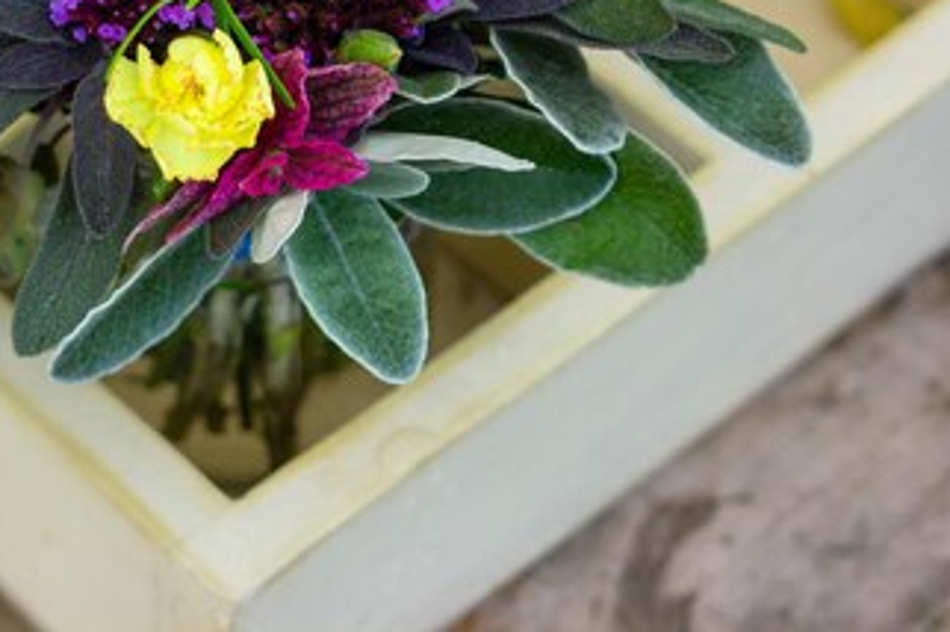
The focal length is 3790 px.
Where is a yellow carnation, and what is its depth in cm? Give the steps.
Location: (190, 104)
Edges: (107, 98), (269, 107)
Apparent size = √((269 − 107)² + (107 − 98)²) = 162 px
Physical size ≈ 3.3 cm
Depth = focal length × physical size / apparent size = 3790 × 3.3 / 162 = 77.2 cm
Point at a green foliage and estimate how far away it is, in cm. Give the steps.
Location: (494, 187)
Edges: (379, 128), (606, 190)
Apparent size = √((606 − 379)² + (190 − 128)²) = 235 px
Physical size ≈ 5.1 cm
Depth = focal length × physical size / apparent size = 3790 × 5.1 / 235 = 82.3 cm
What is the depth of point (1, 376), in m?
0.88
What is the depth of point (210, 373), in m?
0.93
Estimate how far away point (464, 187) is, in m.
0.83
